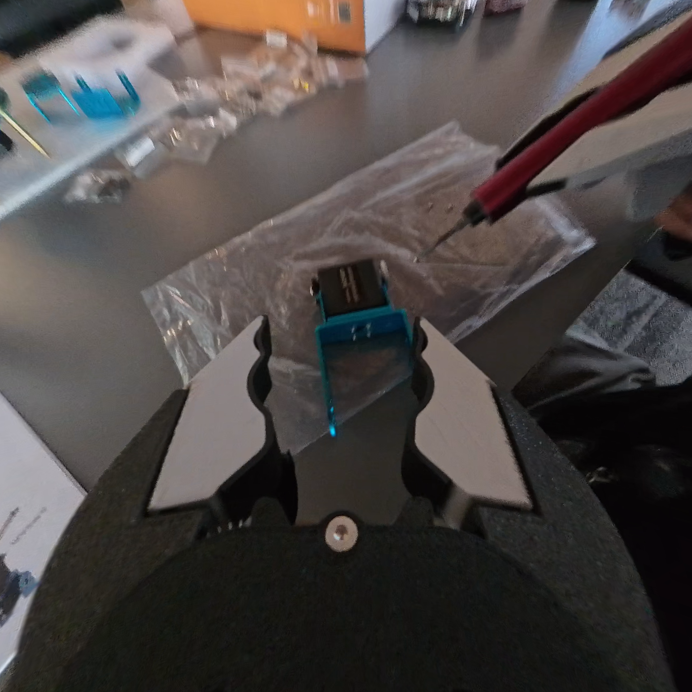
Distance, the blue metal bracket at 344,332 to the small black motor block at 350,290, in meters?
roughly 0.029 m
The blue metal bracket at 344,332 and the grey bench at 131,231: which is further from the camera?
the grey bench
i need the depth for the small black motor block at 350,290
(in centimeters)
roughly 19.1 cm
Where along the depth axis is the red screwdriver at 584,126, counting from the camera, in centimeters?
roughly 12.5 cm
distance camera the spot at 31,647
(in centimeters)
roughly 4.2 cm
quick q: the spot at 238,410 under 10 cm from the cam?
yes
